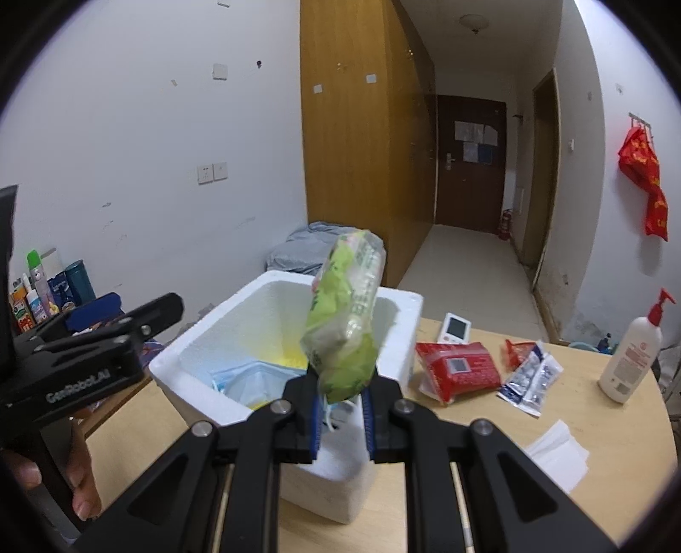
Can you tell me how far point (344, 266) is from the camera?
0.111m

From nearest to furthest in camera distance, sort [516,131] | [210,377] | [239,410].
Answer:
[239,410] → [210,377] → [516,131]

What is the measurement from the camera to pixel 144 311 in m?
0.110

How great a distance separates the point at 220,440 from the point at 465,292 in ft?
7.283

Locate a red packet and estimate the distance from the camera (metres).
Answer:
(456, 369), 0.281 metres

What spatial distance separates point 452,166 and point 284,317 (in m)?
3.910

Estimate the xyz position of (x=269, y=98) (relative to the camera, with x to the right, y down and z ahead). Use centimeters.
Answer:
(-41.2, -109.5, 115.4)

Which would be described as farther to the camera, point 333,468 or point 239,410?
point 239,410

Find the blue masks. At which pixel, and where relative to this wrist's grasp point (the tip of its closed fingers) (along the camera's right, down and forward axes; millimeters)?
(247, 378), offset (-90, 47, 96)

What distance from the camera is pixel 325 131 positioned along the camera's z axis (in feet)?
4.743

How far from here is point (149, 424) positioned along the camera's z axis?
10.25 inches

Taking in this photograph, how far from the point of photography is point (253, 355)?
0.256 metres

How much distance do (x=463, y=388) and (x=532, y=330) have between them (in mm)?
1744

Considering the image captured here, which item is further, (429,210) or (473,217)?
(473,217)

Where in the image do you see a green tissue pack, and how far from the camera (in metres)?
(345, 323), 0.091 metres

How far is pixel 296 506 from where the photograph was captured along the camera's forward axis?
0.193 metres

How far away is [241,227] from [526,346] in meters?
1.305

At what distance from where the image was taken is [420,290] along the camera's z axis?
2.082 meters

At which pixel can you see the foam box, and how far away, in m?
(237, 408), 0.132 m

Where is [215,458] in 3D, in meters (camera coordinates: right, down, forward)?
(-0.038, 0.051, 0.060)

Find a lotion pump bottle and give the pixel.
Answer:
(634,353)

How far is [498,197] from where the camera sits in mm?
3155
